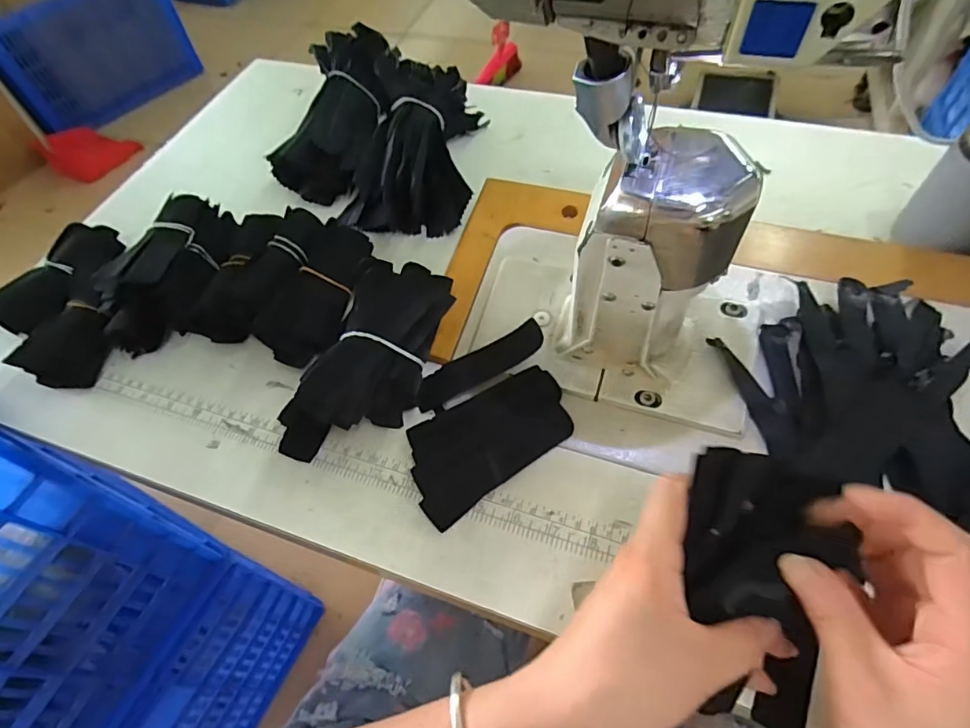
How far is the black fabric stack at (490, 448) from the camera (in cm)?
36.2
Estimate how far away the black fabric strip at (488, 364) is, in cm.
38.7
